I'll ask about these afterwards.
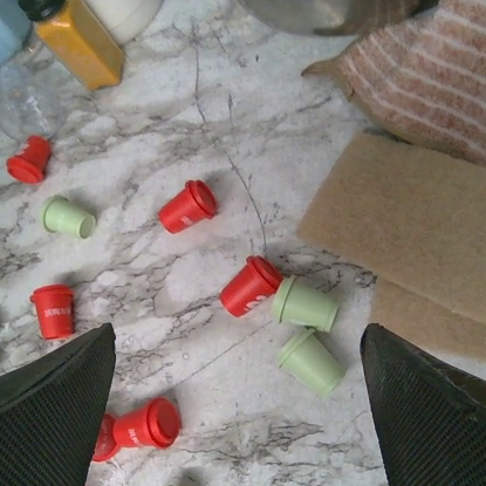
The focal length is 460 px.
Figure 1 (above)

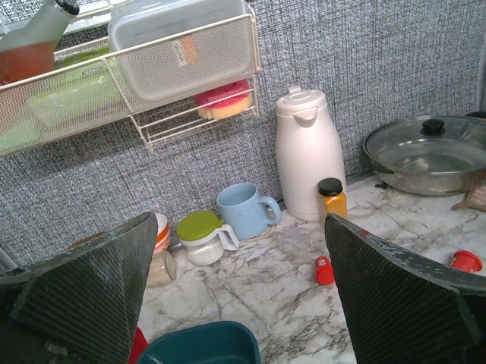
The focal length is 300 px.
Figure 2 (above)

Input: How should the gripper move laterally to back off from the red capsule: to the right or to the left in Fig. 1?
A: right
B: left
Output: A
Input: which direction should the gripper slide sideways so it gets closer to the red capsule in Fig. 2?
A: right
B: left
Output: A
